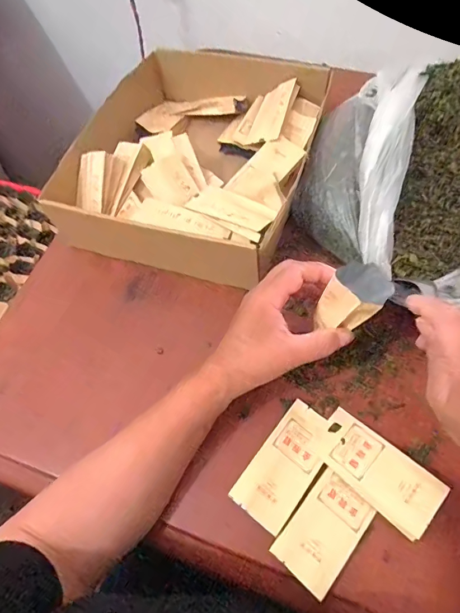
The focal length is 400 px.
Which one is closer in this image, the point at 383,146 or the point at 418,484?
the point at 418,484

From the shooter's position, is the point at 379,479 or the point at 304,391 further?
the point at 304,391

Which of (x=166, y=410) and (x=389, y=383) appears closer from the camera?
(x=166, y=410)

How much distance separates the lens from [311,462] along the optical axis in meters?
0.36

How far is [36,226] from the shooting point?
643mm

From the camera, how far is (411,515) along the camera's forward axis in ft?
1.07

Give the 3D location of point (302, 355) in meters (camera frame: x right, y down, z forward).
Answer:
(0.060, 0.041, 0.331)

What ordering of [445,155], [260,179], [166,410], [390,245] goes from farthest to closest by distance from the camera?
[260,179], [445,155], [390,245], [166,410]

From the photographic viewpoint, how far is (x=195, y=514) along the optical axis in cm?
36.3

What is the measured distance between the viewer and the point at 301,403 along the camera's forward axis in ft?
1.27

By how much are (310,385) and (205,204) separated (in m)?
0.24

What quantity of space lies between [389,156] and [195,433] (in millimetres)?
317

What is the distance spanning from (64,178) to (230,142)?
224mm

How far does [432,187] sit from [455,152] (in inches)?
1.62

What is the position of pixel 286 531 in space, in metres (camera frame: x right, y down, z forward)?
(0.047, 0.188, 0.333)

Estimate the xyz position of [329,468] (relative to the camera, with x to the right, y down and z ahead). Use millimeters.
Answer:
(90, 147, 360)

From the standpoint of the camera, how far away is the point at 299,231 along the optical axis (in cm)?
47.2

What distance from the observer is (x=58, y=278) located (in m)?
0.50

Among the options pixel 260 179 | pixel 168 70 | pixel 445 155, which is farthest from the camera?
pixel 168 70

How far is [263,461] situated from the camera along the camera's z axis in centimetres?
35.9

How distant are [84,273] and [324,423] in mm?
334

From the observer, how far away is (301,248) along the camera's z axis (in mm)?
470

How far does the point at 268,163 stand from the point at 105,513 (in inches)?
16.69
